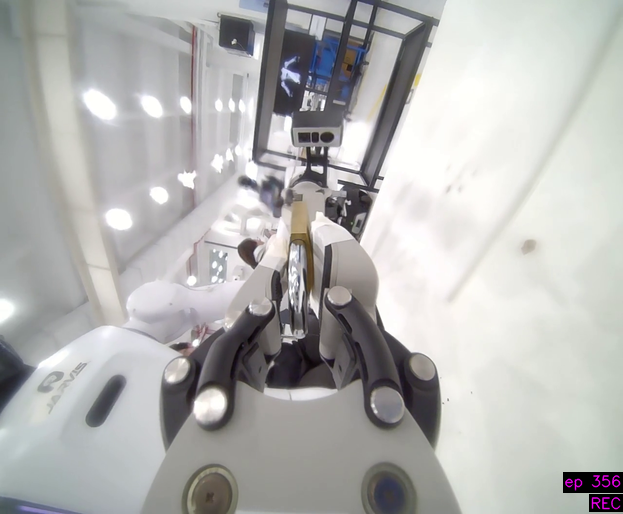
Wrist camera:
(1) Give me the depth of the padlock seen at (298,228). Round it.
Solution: 0.11m
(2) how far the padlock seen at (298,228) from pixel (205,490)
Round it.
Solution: 0.09m
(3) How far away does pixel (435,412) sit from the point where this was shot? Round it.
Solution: 0.06m
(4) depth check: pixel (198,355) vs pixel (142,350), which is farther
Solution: Pixel (142,350)
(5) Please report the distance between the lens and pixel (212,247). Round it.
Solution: 5.87m
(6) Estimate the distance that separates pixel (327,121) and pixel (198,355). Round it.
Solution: 0.28m
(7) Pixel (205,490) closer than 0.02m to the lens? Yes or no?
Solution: No
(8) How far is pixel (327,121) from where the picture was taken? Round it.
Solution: 0.28m
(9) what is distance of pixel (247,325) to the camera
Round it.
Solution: 0.08m
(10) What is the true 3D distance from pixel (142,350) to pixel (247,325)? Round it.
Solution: 0.41m
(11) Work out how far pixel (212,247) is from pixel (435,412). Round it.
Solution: 6.32m
